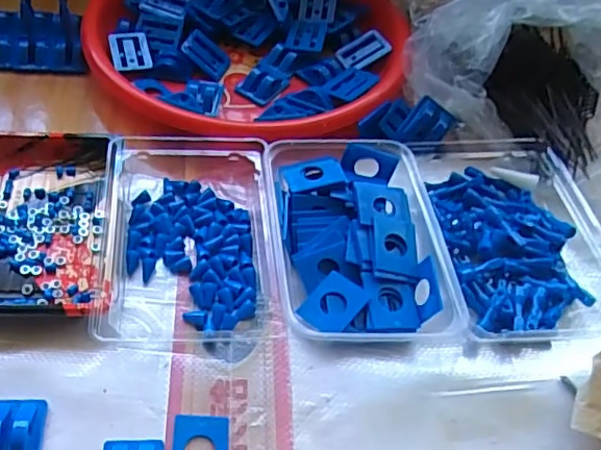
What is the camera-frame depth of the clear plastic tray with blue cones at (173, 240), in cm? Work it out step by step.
Opposite edges: (185, 138), (185, 342)
Physical span parallel to the image plane ≈ 14.7 cm
Span in pixels = 342 - 138 = 204 px
Focal length ≈ 590 px
Depth = focal length * physical span / span in pixels = 590 * 14.7 / 204 = 42.5 cm
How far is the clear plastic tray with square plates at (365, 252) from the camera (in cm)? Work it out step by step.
Opposite edges: (268, 148), (463, 328)
Physical span parallel to the image plane ≈ 18.6 cm
Span in pixels = sqrt((463 - 268)^2 + (328 - 148)^2) = 265 px
Depth = focal length * physical span / span in pixels = 590 * 18.6 / 265 = 41.4 cm
